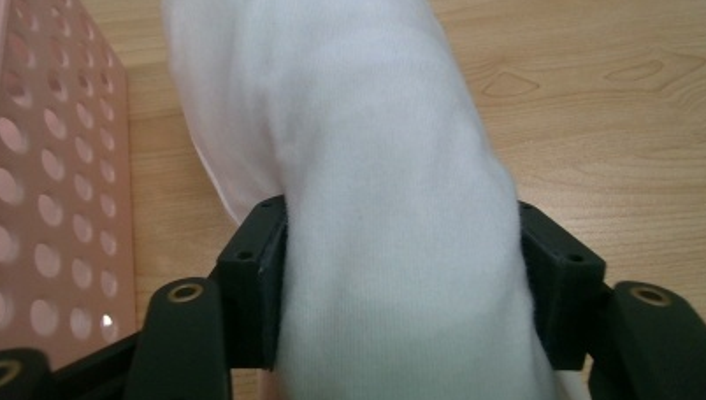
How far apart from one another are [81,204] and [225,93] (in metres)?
0.068

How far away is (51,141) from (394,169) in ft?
0.367

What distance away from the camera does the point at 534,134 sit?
0.185 metres

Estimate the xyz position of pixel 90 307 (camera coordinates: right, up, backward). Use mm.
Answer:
(-81, -33, -118)

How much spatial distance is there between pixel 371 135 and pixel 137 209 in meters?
0.140

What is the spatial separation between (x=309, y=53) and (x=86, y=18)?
0.440 ft

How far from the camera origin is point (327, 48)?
0.081 meters

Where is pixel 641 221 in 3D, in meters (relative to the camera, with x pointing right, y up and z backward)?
(0.130, -0.010, -0.167)

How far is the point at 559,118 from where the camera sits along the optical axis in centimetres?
18.9

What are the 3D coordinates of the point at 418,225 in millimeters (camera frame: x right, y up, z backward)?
(10, -4, -60)

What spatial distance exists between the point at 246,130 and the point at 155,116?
0.391 feet

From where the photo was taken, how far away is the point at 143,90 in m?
0.194

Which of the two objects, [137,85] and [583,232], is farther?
[137,85]

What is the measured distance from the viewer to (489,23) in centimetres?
21.5

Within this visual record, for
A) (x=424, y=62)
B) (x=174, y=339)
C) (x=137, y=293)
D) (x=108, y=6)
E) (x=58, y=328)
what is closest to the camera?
(x=174, y=339)

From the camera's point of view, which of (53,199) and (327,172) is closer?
(327,172)

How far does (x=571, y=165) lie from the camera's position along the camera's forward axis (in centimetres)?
17.8

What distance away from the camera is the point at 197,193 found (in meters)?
0.171

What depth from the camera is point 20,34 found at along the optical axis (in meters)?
0.111

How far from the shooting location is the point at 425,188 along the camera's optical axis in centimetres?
6.2

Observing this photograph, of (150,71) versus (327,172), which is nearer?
(327,172)

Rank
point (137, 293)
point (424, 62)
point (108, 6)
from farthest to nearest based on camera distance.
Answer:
point (108, 6) → point (137, 293) → point (424, 62)

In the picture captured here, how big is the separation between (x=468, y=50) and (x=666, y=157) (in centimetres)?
11.1
